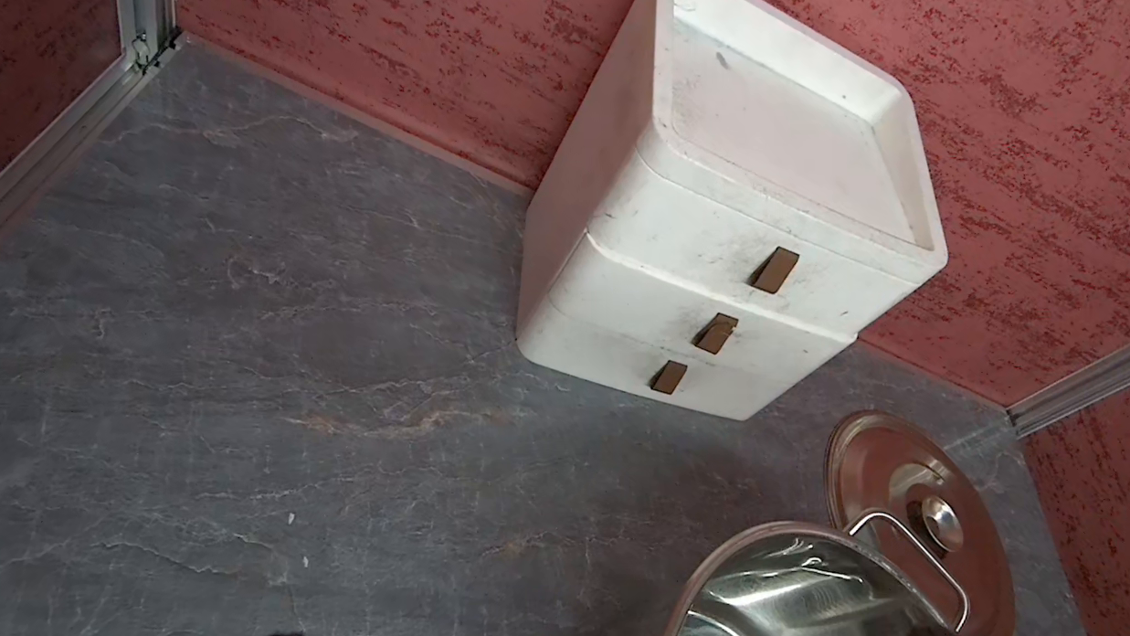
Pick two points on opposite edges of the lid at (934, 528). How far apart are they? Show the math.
Real span ≈ 26.3 cm
Endpoints: (832, 437), (1013, 598)
Apparent span = √((1013 - 832)² + (598 - 437)²) = 242 px
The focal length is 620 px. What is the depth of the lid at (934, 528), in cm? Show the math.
Distance from the camera = focal length · real span / apparent span = 620 · 26.3 / 242 = 67.4 cm
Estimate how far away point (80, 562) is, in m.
0.35
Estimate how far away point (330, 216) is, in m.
0.54
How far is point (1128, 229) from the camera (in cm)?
68.3
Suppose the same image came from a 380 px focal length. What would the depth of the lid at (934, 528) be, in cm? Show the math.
Distance from the camera = focal length · real span / apparent span = 380 · 26.3 / 242 = 41.3 cm
